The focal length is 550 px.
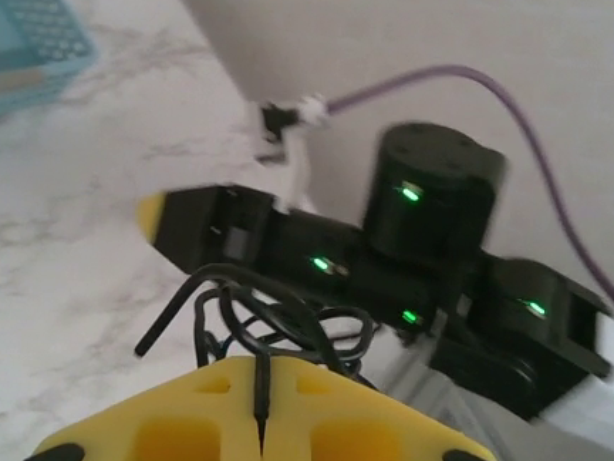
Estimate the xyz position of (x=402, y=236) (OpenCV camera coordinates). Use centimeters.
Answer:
(5.1, 0.3, 30.3)

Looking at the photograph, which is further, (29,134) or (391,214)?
(29,134)

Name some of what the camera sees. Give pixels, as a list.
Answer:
- black cable (263, 399)

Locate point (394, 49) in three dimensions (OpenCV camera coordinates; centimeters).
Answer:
(10.4, -21.7, 67.0)

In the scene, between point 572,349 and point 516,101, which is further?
point 516,101

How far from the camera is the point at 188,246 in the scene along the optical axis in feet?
1.124

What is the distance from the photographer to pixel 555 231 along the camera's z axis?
64.4cm

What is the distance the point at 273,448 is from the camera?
66 mm

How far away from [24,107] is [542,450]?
29.38 inches

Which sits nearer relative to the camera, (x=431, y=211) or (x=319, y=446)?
(x=319, y=446)

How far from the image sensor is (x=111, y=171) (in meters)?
0.550

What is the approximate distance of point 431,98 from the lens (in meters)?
0.665

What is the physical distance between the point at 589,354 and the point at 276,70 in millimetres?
580

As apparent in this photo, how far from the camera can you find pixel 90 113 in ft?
1.839

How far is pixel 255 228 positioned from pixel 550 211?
427 millimetres

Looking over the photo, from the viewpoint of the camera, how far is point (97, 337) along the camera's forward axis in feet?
1.546

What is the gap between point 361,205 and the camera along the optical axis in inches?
30.27

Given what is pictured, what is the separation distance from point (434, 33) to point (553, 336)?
436 mm
